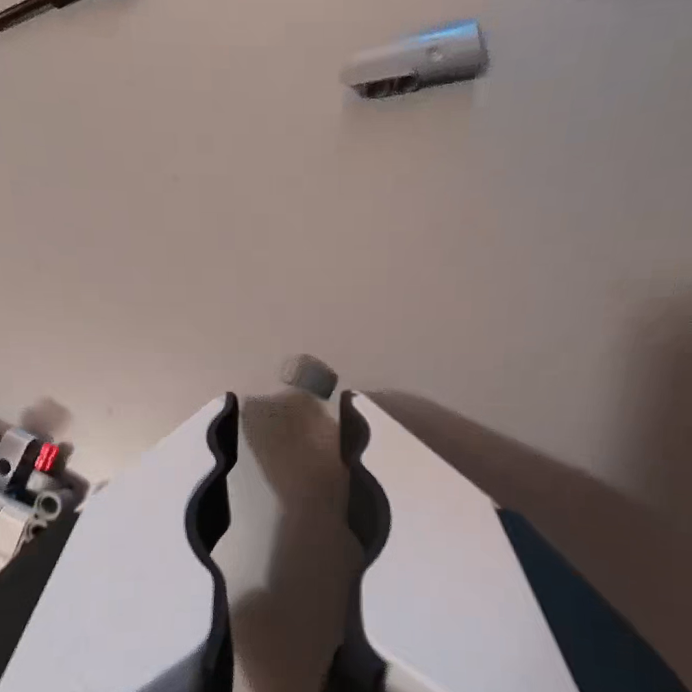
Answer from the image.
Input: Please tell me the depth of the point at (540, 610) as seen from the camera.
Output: 0.073 metres.
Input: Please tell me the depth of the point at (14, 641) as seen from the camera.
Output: 0.061 metres.
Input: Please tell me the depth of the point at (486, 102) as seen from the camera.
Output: 0.178 metres.
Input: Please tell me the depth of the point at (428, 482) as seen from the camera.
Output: 0.099 metres.
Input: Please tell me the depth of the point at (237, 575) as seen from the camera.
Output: 0.145 metres.
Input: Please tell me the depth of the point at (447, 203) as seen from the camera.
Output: 0.171 metres.
